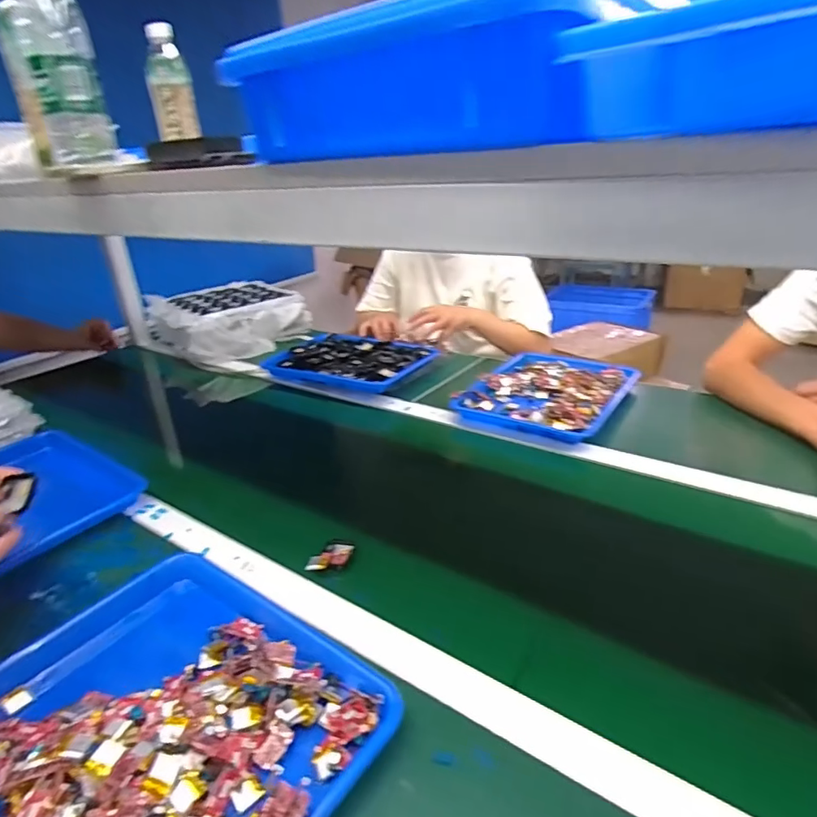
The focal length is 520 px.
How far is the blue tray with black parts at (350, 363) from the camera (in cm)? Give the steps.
Edges: (262, 365), (439, 352)
Real size ≈ 38.8 cm
Apparent size = √((439 − 262)² + (365 − 352)²) = 177 px
Depth = focal length × real size ÷ apparent size = 520 × 38.8 ÷ 177 = 114.0 cm
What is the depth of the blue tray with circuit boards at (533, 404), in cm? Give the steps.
Edges: (453, 396), (606, 423)
Real size ≈ 28.7 cm
Apparent size = √((606 − 453)² + (423 − 396)²) = 155 px
Depth = focal length × real size ÷ apparent size = 520 × 28.7 ÷ 155 = 96.3 cm
